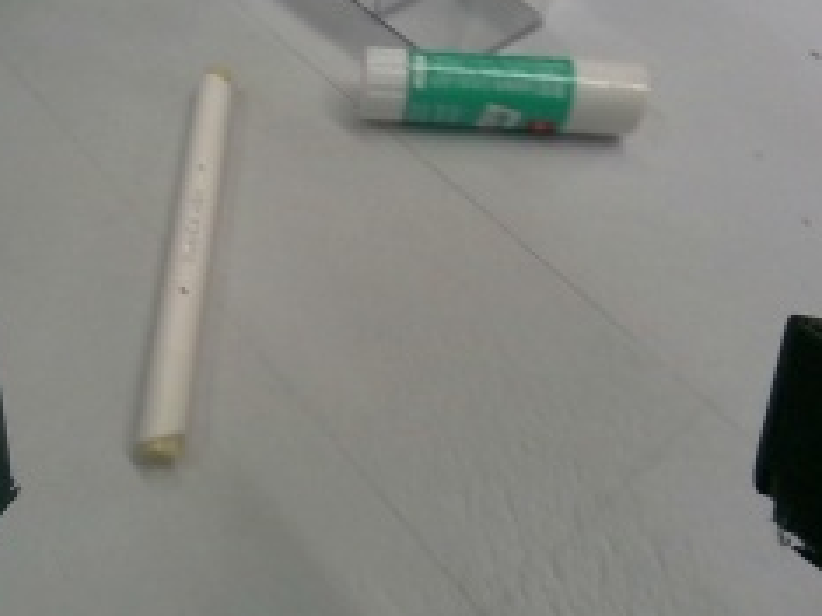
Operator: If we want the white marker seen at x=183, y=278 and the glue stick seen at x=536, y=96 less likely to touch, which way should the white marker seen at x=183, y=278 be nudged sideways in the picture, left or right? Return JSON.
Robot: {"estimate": "left"}
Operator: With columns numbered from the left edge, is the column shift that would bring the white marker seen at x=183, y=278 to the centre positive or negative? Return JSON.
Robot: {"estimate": "positive"}
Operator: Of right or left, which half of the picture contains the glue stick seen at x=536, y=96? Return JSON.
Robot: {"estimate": "right"}
